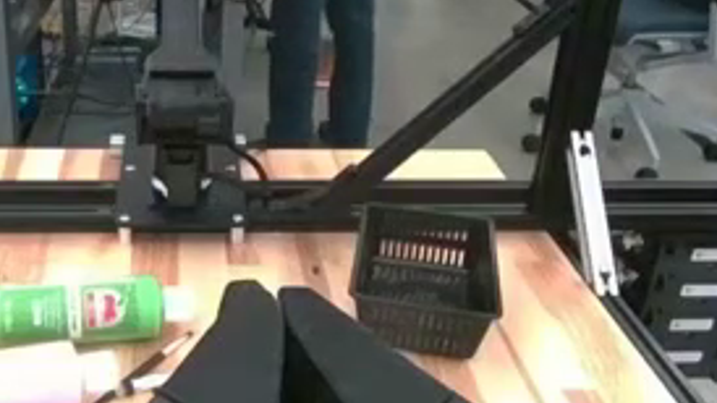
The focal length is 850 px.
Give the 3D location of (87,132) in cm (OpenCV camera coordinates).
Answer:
(-81.9, -20.9, 246.9)

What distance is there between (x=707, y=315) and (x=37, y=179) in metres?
0.698

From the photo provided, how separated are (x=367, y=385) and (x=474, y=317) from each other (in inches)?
22.79

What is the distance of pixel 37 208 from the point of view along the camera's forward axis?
2.564 feet

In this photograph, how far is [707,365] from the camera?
0.954 metres

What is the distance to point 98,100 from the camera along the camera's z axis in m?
2.678

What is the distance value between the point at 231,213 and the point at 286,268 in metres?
0.079

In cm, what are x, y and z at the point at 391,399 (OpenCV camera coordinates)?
(0.3, 1.7, 7.6)

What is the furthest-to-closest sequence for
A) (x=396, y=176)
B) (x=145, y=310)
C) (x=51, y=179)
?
(x=396, y=176), (x=51, y=179), (x=145, y=310)

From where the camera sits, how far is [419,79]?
3.154 m

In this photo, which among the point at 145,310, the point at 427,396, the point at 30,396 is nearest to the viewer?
the point at 427,396

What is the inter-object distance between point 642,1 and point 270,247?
86.77 inches

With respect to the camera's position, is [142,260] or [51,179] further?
[51,179]

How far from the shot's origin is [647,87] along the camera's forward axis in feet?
8.904

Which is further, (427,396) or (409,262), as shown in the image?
(409,262)

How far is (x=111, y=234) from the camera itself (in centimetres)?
77.6

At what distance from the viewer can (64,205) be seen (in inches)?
30.97

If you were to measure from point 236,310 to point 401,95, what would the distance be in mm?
2927

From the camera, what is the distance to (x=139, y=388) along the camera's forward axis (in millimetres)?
599

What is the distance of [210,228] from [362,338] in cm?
70.9

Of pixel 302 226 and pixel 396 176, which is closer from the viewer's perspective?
pixel 302 226

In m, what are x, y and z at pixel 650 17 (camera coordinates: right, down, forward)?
(0.836, -0.542, 2.641)

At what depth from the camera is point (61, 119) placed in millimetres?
2533
